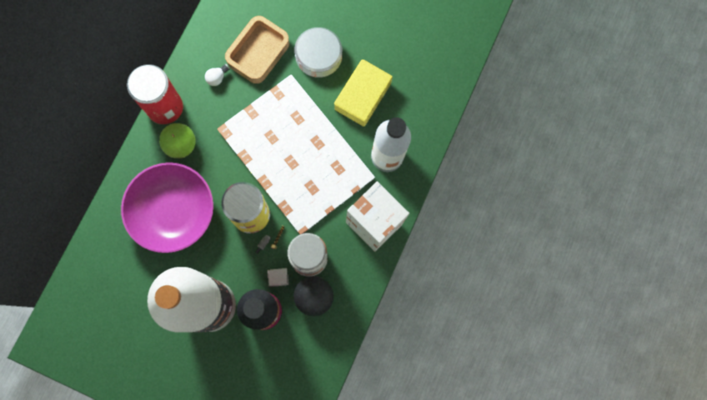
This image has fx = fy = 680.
Input: Give me the range from the camera to the bottle located at (x=390, y=144). Answer in centimeters.
Output: 108 cm
Input: how far away is the ball located at (x=313, y=296) from the camera in this shot
Answer in centimeters.
Output: 111 cm
Input: Depth estimate for the block located at (x=278, y=277), please. Answer in centimeters.
Output: 115 cm
Input: checking depth order, the surface at (x=378, y=232) or the surface at (x=579, y=247) nearer the camera?
Output: The surface at (x=378, y=232)
Input: Estimate how far from the lens the sponge located at (x=363, y=93) is. Answer in centimeters.
Output: 120 cm
